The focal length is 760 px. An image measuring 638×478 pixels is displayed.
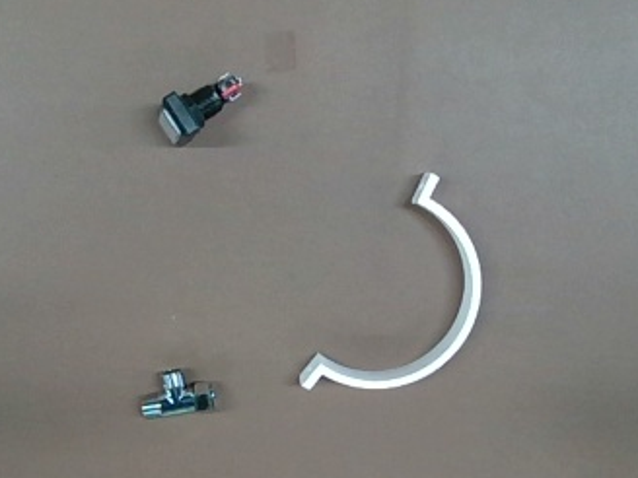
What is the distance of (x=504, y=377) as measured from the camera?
628mm

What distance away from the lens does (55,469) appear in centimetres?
59.9

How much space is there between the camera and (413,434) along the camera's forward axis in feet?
2.050

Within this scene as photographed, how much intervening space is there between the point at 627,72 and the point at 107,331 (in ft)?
1.480

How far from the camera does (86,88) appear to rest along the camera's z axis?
22.70 inches

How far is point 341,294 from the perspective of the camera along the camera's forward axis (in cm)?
60.9

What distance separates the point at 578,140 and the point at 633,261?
106 millimetres

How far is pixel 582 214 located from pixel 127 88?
0.369 m

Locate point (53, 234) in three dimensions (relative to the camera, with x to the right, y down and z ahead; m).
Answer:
(-0.212, -0.004, 0.583)

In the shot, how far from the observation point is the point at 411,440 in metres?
0.625

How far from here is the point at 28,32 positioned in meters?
0.569

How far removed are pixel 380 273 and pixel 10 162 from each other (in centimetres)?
30.5

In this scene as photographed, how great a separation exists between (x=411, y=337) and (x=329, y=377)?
0.249ft

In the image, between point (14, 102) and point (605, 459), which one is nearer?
point (14, 102)

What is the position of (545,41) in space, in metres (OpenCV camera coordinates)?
(0.169, -0.148, 0.608)

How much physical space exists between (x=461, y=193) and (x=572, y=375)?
17.7 cm

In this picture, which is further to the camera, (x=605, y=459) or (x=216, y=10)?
(x=605, y=459)

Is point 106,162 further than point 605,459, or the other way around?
point 605,459

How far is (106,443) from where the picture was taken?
1.973 feet

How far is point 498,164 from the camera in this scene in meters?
0.613

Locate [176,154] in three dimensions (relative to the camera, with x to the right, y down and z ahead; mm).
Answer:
(-112, -65, 588)
